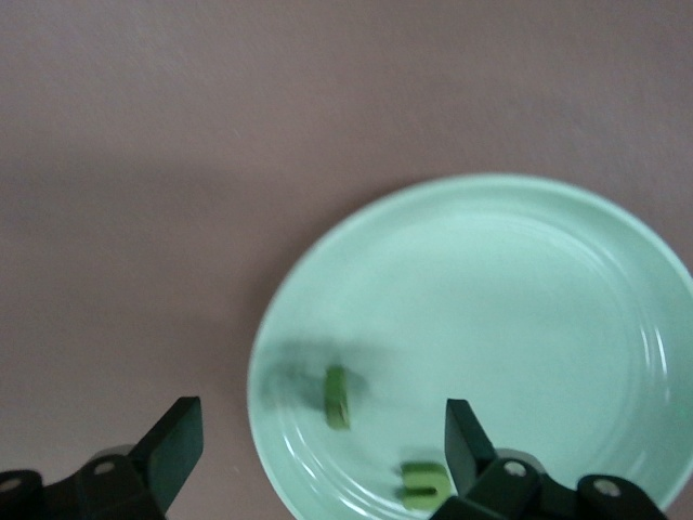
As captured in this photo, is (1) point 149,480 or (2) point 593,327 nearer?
(1) point 149,480

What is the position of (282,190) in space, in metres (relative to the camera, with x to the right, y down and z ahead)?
(-0.030, -0.033, 0.186)

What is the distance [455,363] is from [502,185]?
0.283 feet

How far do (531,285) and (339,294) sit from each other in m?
0.086

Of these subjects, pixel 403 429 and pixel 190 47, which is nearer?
pixel 190 47

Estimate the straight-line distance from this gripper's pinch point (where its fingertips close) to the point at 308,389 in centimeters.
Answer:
3.7

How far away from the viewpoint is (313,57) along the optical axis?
0.568ft

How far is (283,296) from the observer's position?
0.560ft

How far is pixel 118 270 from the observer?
0.197 meters

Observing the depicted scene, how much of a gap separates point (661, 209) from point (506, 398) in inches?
4.32

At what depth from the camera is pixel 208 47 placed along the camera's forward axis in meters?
0.173

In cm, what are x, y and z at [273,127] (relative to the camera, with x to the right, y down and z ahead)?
(-3.3, -5.9, 18.0)

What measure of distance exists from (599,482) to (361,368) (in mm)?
116

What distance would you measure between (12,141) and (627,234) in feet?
0.864

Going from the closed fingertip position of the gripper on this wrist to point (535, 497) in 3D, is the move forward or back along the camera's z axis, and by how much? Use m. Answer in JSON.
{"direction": "back", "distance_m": 0.068}

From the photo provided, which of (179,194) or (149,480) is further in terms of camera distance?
(179,194)

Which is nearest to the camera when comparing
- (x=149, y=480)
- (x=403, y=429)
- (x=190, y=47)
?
(x=149, y=480)

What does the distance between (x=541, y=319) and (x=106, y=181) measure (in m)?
0.207

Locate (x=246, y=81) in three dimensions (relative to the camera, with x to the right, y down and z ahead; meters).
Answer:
(-0.044, -0.077, 0.176)

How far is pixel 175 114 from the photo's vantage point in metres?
0.180

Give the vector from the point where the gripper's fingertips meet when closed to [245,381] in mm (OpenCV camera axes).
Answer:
(-42, -4, 45)

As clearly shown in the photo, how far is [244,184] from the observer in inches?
7.32

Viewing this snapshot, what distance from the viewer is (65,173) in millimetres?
187

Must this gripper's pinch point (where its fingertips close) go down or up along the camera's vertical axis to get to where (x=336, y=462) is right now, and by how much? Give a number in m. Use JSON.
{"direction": "down", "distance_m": 0.037}

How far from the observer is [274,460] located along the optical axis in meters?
0.191

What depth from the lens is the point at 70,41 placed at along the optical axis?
17.4 centimetres

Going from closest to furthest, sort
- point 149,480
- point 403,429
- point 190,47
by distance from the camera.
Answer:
point 149,480, point 190,47, point 403,429
